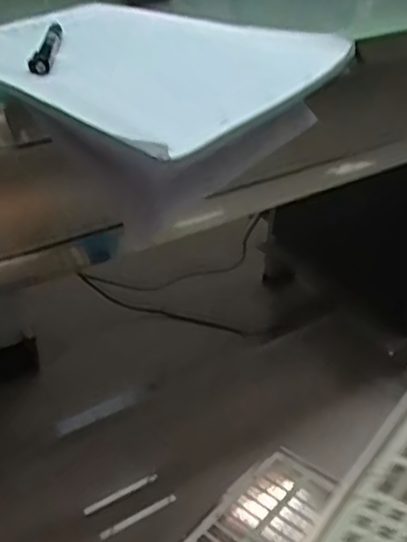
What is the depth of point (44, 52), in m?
0.51
